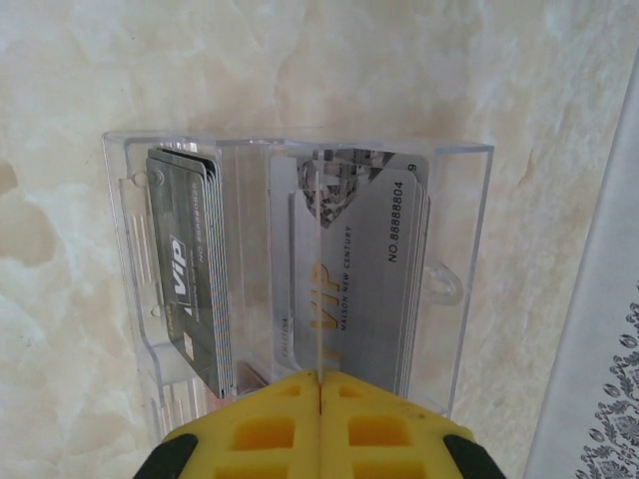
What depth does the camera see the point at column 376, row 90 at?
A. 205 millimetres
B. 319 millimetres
A.

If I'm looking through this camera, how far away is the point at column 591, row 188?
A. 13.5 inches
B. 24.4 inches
A.

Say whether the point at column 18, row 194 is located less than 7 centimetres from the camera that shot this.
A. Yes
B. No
B.

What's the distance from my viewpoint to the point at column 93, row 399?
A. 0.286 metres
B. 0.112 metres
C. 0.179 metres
C.

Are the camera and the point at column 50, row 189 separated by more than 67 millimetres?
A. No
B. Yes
B.

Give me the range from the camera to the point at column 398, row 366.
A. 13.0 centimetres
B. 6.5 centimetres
A.

